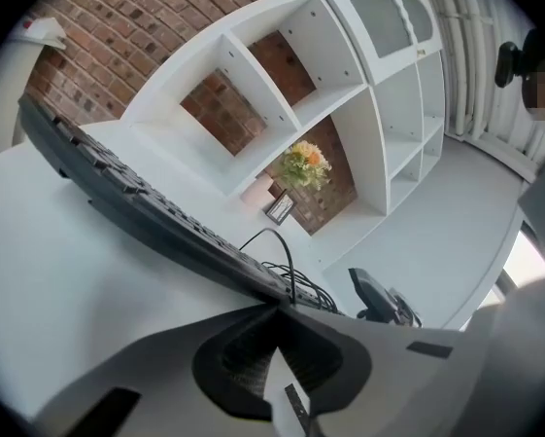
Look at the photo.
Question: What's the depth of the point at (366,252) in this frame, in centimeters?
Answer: The point at (366,252) sits about 72.2 cm away.

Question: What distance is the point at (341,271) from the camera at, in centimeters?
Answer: I'd say 75.5 cm.

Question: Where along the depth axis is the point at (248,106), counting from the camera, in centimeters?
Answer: Estimated at 47.5 cm.

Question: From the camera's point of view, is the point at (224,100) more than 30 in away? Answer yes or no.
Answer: no

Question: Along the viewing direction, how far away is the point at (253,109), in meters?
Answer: I'd estimate 0.486 m.

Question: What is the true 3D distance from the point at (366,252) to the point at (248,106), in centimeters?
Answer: 89.9 cm

